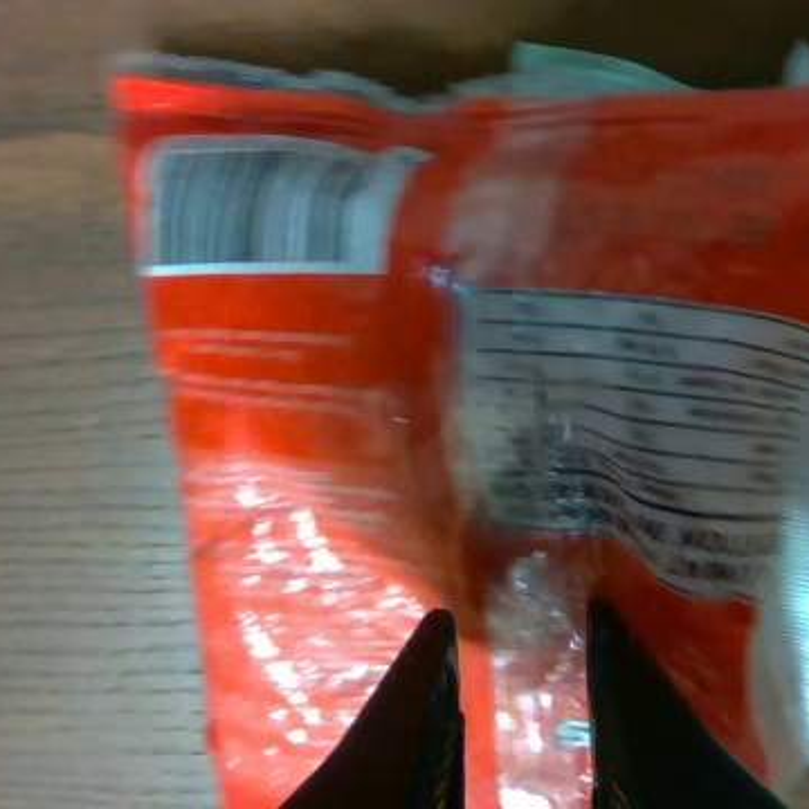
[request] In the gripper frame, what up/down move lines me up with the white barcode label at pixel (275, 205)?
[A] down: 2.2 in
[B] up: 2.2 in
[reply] B
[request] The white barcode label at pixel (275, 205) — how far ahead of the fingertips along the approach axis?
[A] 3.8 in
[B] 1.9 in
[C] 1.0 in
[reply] C
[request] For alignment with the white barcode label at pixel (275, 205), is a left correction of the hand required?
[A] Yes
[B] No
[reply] A
